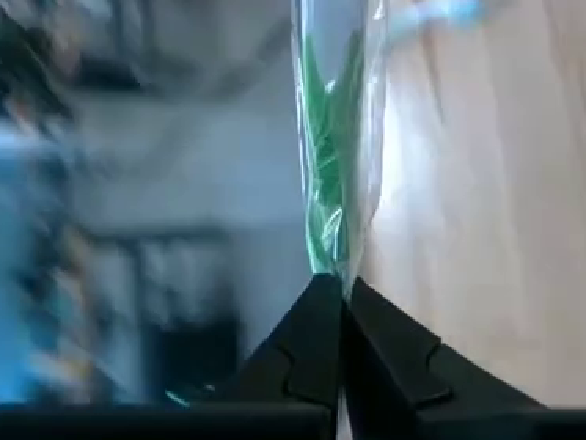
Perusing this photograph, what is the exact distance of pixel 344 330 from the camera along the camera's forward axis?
0.284 feet

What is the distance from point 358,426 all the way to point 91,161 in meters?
3.291

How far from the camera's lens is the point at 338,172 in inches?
4.08

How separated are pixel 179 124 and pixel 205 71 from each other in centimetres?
37.2

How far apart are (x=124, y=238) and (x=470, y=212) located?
2976mm

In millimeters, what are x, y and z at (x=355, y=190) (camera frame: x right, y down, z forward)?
(13, -6, 105)

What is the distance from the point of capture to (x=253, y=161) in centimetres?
287.4

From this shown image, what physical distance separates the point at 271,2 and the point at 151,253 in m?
1.597

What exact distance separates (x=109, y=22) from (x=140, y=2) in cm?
23.4

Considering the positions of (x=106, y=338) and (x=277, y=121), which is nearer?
(x=277, y=121)

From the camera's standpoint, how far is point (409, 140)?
0.419 metres

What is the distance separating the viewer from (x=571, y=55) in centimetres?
29.6

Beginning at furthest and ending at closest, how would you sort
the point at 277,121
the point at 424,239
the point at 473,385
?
the point at 277,121 > the point at 424,239 > the point at 473,385

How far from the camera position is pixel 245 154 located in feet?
9.513

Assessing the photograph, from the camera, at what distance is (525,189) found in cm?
32.5

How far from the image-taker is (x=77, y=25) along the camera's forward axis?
3107 millimetres

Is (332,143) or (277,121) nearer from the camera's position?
(332,143)

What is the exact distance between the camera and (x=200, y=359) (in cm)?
284.4

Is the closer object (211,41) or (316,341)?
(316,341)

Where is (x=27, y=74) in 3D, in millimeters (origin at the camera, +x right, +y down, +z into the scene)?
(-1602, -878, 3053)

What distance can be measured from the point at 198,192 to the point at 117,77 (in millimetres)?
906

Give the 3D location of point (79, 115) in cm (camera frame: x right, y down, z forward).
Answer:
(-130.9, -64.1, 311.1)

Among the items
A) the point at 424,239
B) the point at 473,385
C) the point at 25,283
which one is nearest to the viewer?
the point at 473,385
